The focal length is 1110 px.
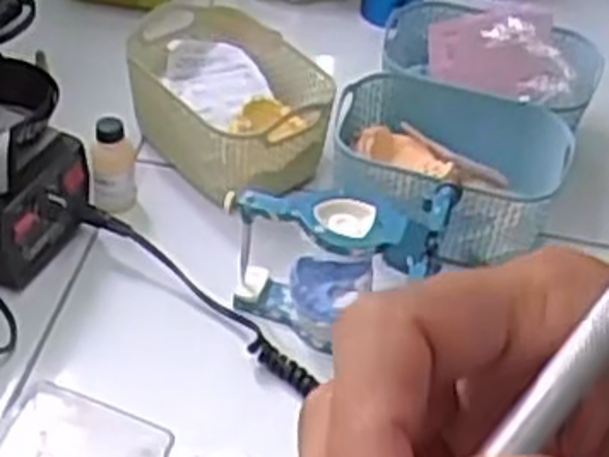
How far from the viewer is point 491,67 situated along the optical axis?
903mm

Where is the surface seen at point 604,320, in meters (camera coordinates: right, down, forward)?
(0.053, 0.016, 0.200)

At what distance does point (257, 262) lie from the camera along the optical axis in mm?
778

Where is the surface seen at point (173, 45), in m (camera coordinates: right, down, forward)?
(-0.107, -0.149, 0.910)

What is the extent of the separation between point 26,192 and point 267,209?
16.3 centimetres

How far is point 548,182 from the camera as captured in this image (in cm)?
87.2

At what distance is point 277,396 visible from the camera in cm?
73.6

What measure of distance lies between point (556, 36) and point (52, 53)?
42.4cm

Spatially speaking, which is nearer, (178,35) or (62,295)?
(62,295)

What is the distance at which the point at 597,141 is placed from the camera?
0.953 m

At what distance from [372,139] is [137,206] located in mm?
190

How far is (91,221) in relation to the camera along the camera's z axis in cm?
80.7

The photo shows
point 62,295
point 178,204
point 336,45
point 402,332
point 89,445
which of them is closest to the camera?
point 402,332

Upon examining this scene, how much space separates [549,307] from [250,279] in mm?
585

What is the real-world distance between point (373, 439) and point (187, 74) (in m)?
0.746

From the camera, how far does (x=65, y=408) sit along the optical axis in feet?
2.236

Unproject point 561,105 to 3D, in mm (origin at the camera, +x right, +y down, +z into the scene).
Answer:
(200, -96, 887)

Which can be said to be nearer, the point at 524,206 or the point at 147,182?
the point at 524,206

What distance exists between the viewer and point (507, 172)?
877mm

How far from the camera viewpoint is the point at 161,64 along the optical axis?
902 millimetres

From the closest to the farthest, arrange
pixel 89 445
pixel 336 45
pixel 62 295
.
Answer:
pixel 89 445 < pixel 62 295 < pixel 336 45

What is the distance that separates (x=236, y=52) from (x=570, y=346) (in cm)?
75.8

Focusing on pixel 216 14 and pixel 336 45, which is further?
pixel 336 45
